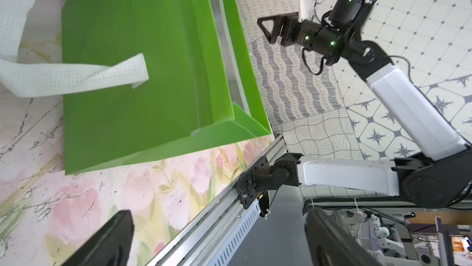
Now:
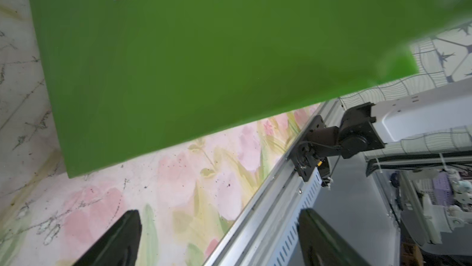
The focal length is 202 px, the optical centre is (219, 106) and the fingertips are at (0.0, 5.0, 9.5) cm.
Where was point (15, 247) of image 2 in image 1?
[18, 218]
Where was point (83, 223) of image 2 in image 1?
[66, 210]
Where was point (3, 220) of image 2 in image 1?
[14, 198]
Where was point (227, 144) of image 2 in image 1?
[184, 169]
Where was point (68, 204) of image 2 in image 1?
[58, 194]
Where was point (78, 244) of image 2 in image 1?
[60, 225]
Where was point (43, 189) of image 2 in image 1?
[43, 180]
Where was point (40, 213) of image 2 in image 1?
[38, 197]
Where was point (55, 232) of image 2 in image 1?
[46, 213]
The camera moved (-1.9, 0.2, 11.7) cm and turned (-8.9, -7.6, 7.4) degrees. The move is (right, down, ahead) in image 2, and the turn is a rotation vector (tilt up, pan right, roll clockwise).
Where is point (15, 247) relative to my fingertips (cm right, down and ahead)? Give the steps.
Same point in image 1: (18, 218)
Lens distortion: small
Corrected for the turn = (18, 218) rotated by (8.9, 7.6, -7.4) degrees = (88, 190)
Shift in x = 88 - 15 = 73 px
Pixels from centre = 88 - 219 = -131 px
Depth = (focal length * move right - pixels from centre * move ahead) / shift = (202 * (-1.9) - (-131) * 11.7) / 73 = (-383.8 - (-1532.7)) / 73 = 1148.9 / 73 = 15.7 cm
Right of the camera: about -15.9 cm
Down from the camera: about 10.2 cm
Offset = (right, down, depth) - fingertips = (-15.9, 10.2, 15.7) - (0.0, 5.0, 9.5) = (-15.9, 5.2, 6.2) cm
Between the fingers? no
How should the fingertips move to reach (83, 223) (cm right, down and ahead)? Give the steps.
Same point in image 1: (66, 210)
Lens distortion: small
Corrected for the turn = (66, 210) rotated by (8.9, 7.6, -7.4) degrees = (123, 181)
Shift in y = 181 - 223 = -42 px
Pixels from centre = 181 - 106 = 75 px
Depth = (focal length * move down - pixels from centre * move ahead) / shift = (202 * 0.2 - 75 * 11.7) / (-42) = (40.4 - 877.5) / (-42) = -837.1 / (-42) = 19.9 cm
Right of the camera: about -13.4 cm
Down from the camera: about 10.7 cm
Offset = (right, down, depth) - fingertips = (-13.4, 10.7, 19.9) - (0.0, 5.0, 9.5) = (-13.4, 5.7, 10.4) cm
Between the fingers? no
